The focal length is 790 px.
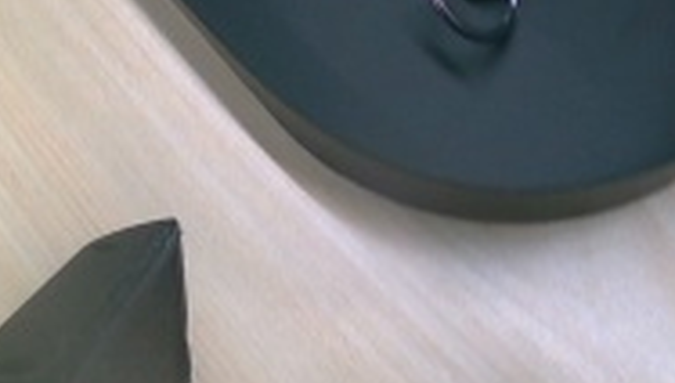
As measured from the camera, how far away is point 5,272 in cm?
19.1

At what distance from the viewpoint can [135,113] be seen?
7.86 inches

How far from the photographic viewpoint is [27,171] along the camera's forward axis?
7.81 inches

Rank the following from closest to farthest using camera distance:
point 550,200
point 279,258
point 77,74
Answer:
point 550,200
point 279,258
point 77,74

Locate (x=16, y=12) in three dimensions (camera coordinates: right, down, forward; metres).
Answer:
(-0.083, -0.046, 0.212)

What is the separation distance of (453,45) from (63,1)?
0.10 m

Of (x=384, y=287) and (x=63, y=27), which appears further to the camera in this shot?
(x=63, y=27)

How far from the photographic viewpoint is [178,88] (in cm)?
20.0

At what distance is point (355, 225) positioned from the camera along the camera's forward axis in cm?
18.5

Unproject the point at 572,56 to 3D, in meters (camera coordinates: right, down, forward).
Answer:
(0.058, -0.033, 0.189)

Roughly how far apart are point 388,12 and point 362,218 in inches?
2.10

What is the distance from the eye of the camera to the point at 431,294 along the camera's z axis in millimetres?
178

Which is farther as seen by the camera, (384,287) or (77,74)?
(77,74)

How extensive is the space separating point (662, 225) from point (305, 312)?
8.5 centimetres

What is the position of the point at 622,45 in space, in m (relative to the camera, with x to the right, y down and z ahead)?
(0.070, -0.036, 0.188)

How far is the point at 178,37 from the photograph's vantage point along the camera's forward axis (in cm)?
20.5

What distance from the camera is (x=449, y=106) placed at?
0.622 feet

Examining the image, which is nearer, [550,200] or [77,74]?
[550,200]

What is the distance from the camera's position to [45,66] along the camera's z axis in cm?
20.6

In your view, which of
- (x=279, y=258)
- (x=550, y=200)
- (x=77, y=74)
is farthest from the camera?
(x=77, y=74)

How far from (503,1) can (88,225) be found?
0.12 meters

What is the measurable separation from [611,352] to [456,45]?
0.08m

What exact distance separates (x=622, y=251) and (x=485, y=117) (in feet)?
0.15
